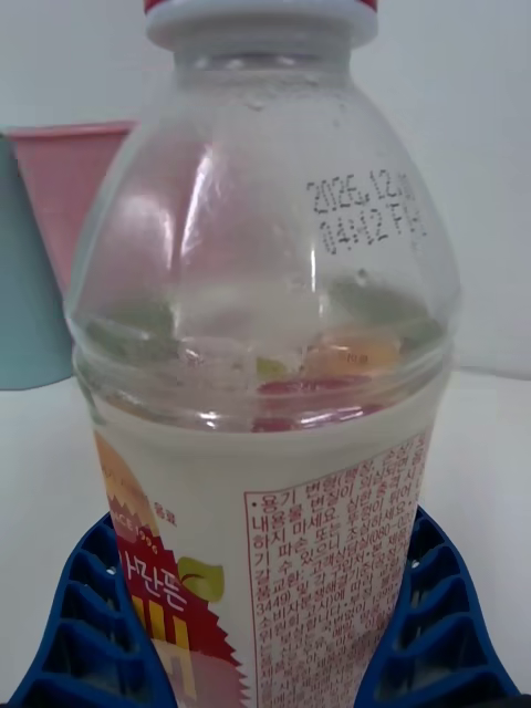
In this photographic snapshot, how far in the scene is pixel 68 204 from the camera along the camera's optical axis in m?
0.283

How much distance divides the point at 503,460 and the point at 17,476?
0.359m

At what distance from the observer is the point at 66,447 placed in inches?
13.78

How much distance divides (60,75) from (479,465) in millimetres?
513

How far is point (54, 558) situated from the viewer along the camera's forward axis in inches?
10.28

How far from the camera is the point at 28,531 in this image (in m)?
0.280

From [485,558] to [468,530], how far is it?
19mm

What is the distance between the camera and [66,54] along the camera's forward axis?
410 millimetres

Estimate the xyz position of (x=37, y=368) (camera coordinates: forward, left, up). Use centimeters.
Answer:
(41.6, 21.5, -1.1)

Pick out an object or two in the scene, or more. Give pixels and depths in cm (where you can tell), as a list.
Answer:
- pink bin [72, 189]: 27.6 cm
- light blue bin [22, 300]: 38.3 cm
- bottle [267, 365]
- label [278, 575]

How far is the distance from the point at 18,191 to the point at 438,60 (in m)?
0.336

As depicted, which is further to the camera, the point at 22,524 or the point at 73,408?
the point at 73,408

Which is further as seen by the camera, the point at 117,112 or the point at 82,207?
the point at 117,112

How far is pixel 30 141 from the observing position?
26.9 centimetres

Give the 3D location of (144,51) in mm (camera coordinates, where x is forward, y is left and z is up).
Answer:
(382, 104, 273)

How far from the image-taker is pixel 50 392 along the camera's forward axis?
422 millimetres

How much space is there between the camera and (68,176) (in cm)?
27.2

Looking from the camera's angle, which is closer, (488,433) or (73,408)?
(488,433)
